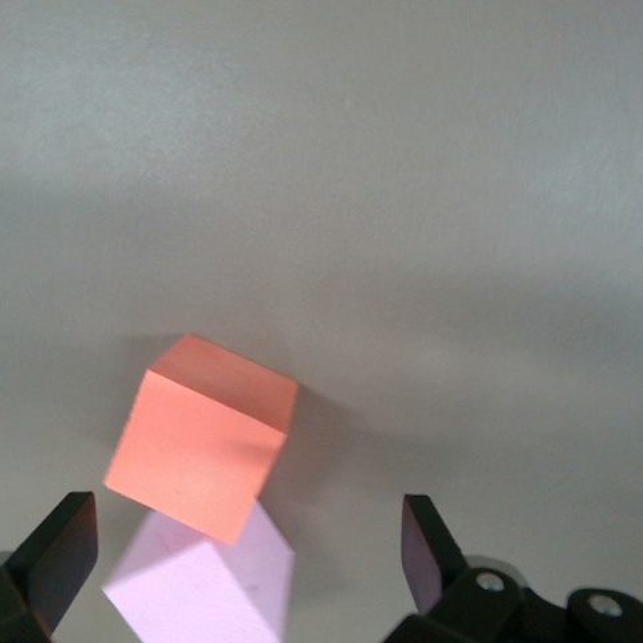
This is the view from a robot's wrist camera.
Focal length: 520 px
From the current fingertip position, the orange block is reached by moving 2 cm left, 2 cm up and 5 cm forward.
